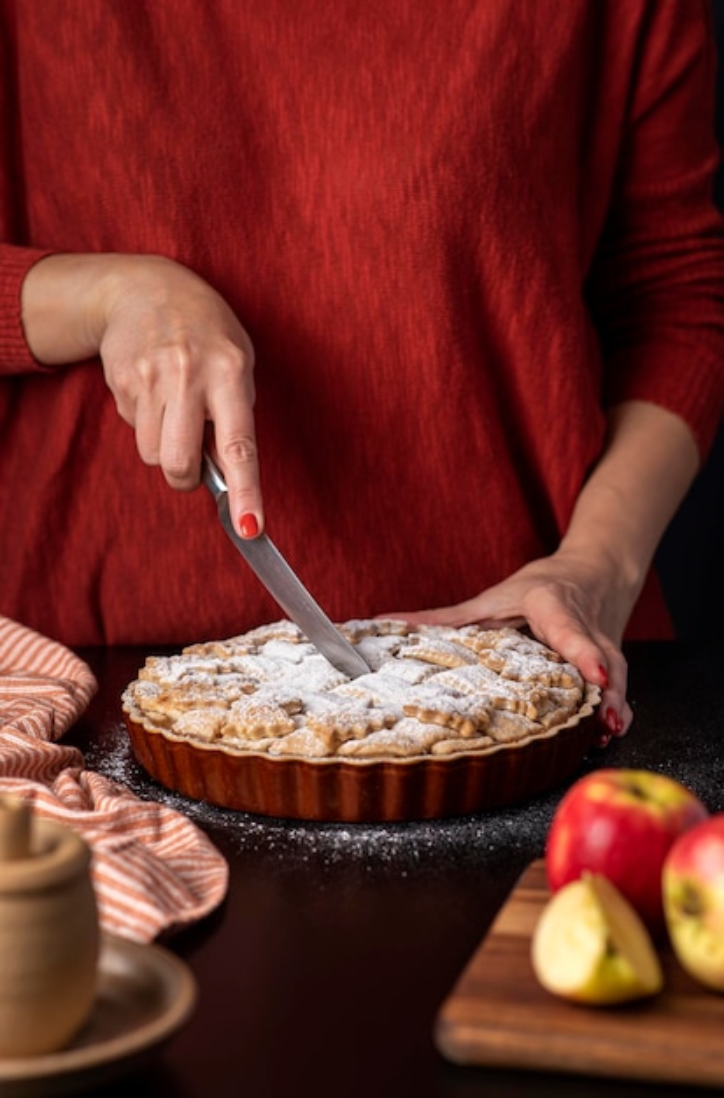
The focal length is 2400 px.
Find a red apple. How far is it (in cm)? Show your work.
Position in the image: (621, 834)
Edges: (547, 874), (695, 793)
Size in the image = √((695 − 547)² + (874 − 793)²) = 169 px
True size ≈ 7.8 cm
Distance from the camera = focal length × true size ÷ size in the image = 2400 × 7.8 ÷ 169 = 110.8 cm
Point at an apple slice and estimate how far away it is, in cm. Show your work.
Position in the image: (595, 946)
Edges: (551, 897), (638, 997)
Size in the image = √((638 − 551)² + (997 − 897)²) = 133 px
True size ≈ 5.7 cm
Distance from the camera = focal length × true size ÷ size in the image = 2400 × 5.7 ÷ 133 = 102.9 cm
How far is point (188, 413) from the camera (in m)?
1.50
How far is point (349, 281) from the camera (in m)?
1.73
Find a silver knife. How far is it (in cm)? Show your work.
Position in the image: (284, 584)
Edges: (204, 455), (356, 676)
Size in the image = √((356 − 204)² + (676 − 455)²) = 268 px
True size ≈ 16.4 cm
Distance from the camera = focal length × true size ÷ size in the image = 2400 × 16.4 ÷ 268 = 146.9 cm
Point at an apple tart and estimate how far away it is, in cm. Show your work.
Position in the image: (358, 721)
Edges: (130, 725), (593, 707)
Size in the image = √((593 − 130)² + (725 − 707)²) = 463 px
True size ≈ 26.6 cm
Distance from the camera = focal length × true size ÷ size in the image = 2400 × 26.6 ÷ 463 = 137.9 cm
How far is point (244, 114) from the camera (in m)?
1.71
